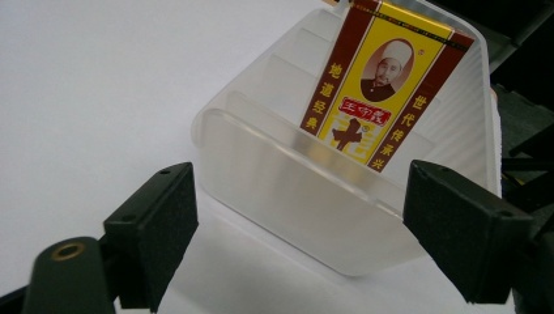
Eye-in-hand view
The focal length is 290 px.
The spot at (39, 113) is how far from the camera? Depth: 0.193m.
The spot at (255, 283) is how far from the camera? Depth: 0.167m.
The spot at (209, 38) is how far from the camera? Depth: 0.293m.
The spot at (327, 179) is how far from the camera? Depth: 0.114m.
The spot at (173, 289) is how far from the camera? Depth: 0.153m.
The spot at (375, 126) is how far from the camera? Depth: 0.159m.
